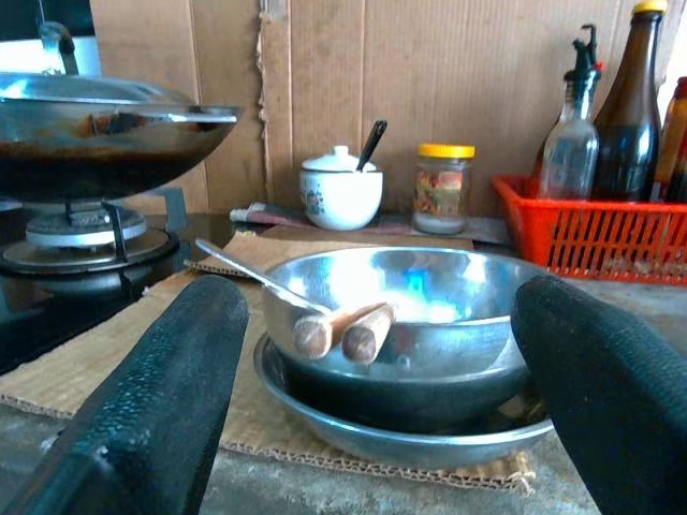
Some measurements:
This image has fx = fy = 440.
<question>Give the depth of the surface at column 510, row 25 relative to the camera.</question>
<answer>Depth: 56 centimeters.</answer>
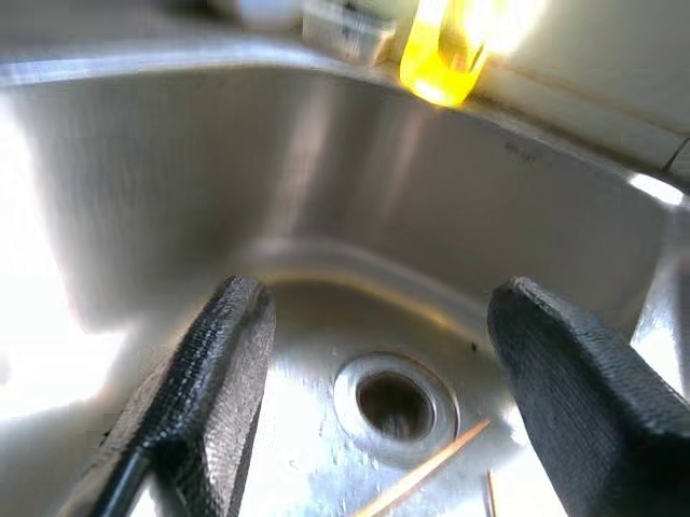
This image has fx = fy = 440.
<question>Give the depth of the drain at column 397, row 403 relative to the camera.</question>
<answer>Depth: 36 centimeters.</answer>
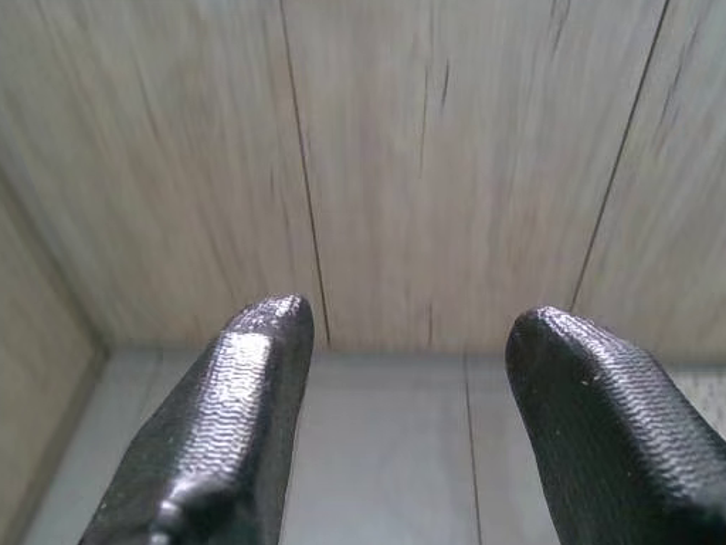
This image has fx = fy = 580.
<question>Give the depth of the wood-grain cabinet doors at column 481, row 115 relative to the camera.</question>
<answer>Depth: 65 centimeters.</answer>
